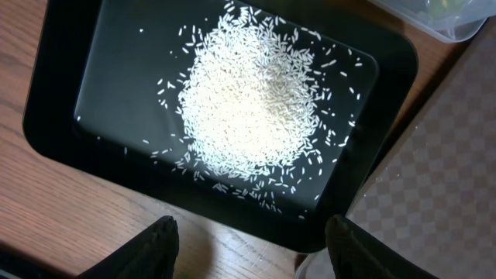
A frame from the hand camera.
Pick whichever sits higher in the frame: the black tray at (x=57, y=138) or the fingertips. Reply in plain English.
The black tray at (x=57, y=138) is higher in the frame.

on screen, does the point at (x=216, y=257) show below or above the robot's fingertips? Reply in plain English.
The point at (x=216, y=257) appears below the robot's fingertips in the picture.

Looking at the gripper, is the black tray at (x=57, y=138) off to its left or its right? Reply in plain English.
Looks like left.

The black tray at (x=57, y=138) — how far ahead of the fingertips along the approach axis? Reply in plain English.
I'd say 12.9 centimetres.

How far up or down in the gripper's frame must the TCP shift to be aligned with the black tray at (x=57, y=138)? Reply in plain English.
Go 2.4 centimetres down.

